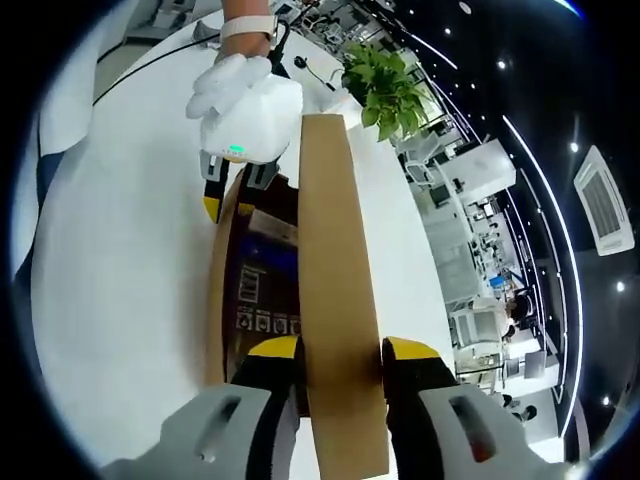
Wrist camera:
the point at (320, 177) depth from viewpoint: 14 centimetres
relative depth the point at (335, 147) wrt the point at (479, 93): -297 centimetres
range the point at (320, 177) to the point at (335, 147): 3 centimetres
